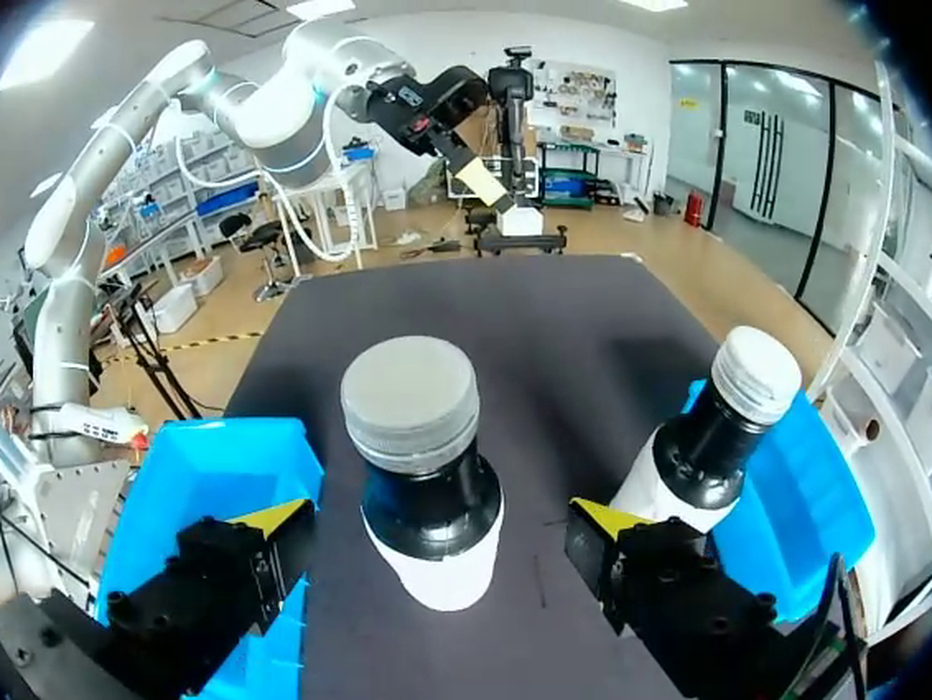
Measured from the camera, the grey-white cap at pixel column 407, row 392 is 9.1 centimeters away.
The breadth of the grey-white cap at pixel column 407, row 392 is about 3.6 centimeters.
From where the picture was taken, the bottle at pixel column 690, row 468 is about 13.0 centimeters away.
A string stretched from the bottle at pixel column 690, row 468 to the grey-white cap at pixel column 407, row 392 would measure 13.1 centimeters.
